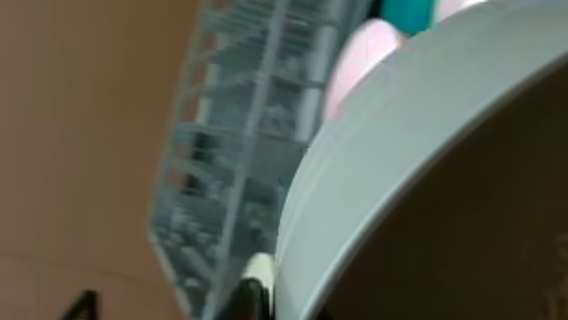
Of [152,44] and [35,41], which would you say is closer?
[35,41]

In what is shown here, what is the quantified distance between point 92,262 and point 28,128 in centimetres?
26.8

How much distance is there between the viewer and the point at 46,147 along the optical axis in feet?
3.465

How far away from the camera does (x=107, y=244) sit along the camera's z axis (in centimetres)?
110.6

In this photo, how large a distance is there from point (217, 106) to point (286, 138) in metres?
0.465

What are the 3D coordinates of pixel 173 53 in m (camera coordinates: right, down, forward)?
(-0.213, -0.205, 1.125)

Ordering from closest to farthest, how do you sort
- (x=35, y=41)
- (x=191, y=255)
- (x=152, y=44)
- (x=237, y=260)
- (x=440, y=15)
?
(x=440, y=15)
(x=237, y=260)
(x=191, y=255)
(x=35, y=41)
(x=152, y=44)

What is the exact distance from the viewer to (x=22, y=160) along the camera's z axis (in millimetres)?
1044

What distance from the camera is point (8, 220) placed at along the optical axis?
1.043 m

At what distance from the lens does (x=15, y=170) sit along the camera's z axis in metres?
1.041

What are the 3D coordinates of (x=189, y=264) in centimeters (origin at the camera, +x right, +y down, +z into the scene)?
(-10.7, 11.6, 68.5)

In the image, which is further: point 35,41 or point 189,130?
point 35,41

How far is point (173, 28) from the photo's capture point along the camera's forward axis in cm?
112.0

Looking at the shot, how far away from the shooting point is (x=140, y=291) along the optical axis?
1.135 m

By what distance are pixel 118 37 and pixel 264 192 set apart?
71.4cm

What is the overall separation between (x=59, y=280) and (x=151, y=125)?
0.321 meters

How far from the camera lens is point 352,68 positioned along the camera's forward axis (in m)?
0.454

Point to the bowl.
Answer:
(464, 134)
